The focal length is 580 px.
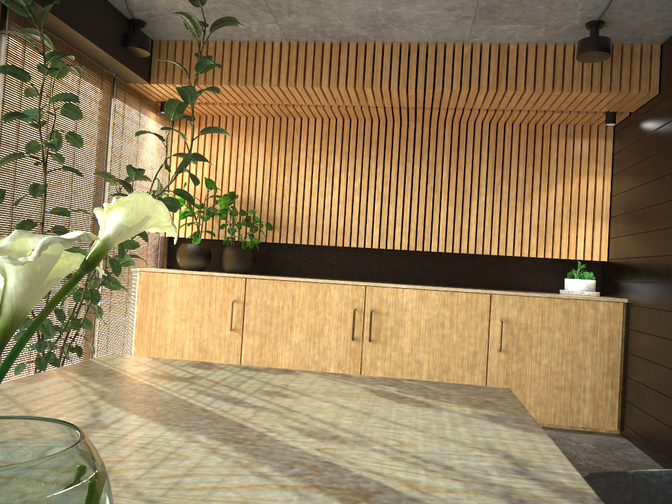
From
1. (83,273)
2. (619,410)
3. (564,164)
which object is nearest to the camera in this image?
(83,273)

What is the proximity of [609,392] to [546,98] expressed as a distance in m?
2.81

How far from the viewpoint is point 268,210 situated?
22.3 feet

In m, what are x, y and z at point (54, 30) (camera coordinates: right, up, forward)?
(-2.14, 1.69, 4.43)

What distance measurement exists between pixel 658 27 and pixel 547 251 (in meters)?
2.37

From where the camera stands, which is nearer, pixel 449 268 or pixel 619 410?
pixel 619 410

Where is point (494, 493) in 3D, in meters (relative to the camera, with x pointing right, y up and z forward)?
(0.34, -0.52, 1.26)

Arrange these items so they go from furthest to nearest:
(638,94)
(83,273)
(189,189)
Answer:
(189,189), (638,94), (83,273)

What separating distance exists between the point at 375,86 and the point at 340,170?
1.52 metres

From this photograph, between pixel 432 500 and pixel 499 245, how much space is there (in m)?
5.36

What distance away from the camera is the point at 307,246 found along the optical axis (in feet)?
22.1

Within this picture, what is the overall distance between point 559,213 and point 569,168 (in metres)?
0.49

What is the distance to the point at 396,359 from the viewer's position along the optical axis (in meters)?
5.75

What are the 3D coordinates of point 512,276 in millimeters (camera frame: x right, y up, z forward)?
(1947, -271, 6408)

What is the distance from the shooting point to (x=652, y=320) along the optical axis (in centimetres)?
488

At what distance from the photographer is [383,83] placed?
533 centimetres

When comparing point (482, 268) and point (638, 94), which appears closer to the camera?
point (638, 94)

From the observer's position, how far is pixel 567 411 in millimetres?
5517

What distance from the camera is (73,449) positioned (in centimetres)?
67

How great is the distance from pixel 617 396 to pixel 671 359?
3.61 ft

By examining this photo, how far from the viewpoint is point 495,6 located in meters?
4.51

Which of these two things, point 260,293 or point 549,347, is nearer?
point 549,347

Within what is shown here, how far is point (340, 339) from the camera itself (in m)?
5.83
